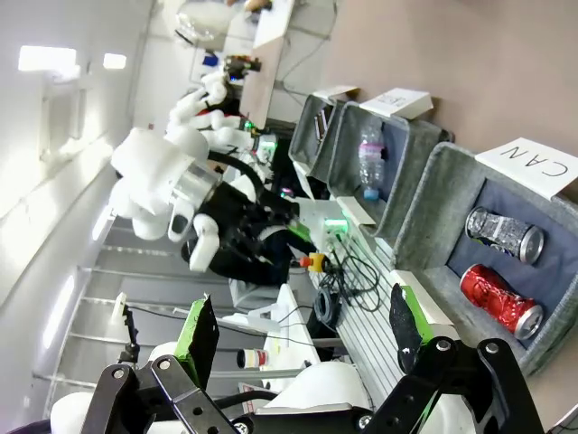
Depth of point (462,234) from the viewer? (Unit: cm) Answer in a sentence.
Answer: Point (462,234) lies at roughly 45.6 centimetres from the camera.
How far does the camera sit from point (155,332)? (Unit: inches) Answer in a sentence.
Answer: Relative to the camera, point (155,332) sits at a depth of 124.6 inches.
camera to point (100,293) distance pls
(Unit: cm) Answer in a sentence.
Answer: Relative to the camera, point (100,293) sits at a depth of 336.9 centimetres.
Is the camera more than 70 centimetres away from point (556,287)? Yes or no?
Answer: no
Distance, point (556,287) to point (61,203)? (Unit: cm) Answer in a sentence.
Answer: The vector from point (556,287) to point (61,203) has a length of 381.2 centimetres.
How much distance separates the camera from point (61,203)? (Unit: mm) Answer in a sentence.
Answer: The camera is separated from point (61,203) by 2968 millimetres.
